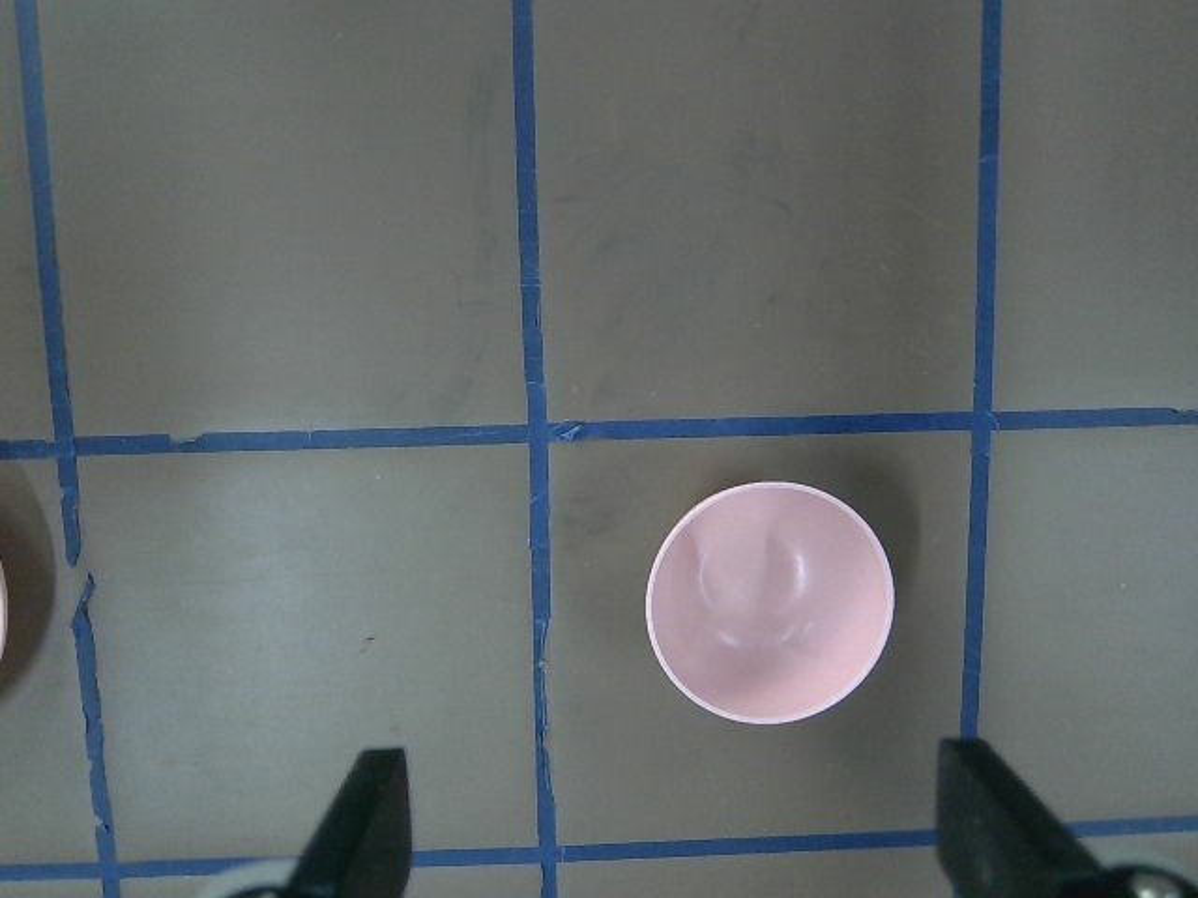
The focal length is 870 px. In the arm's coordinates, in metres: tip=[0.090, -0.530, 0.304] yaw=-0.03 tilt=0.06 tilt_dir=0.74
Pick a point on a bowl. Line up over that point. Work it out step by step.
Bowl: at (768, 599)
Spot straight below the gripper: (607, 524)
Gap right in the image ≈ 0.086 m
Gap up in the image ≈ -0.043 m
Image right, in the arm's axes = (cos(yaw), sin(yaw)) = (cos(-0.03), sin(-0.03)) = (1.000, -0.030)
Image up, in the arm's axes = (-sin(yaw), cos(yaw)) = (0.030, 1.000)
Move = gap right × image right + gap up × image up = 0.086 × (1.000, -0.030) + (-0.043) × (0.030, 1.000) = (0.085, -0.046) m
Goal = tip + move = (0.090, -0.530) + (0.085, -0.046) = (0.175, -0.576) m
Length of the move = √(0.085² + (-0.046)²) = 0.097 m
Lined up already (within 0.02 m)? 0.097 ≥ 0.02, so no
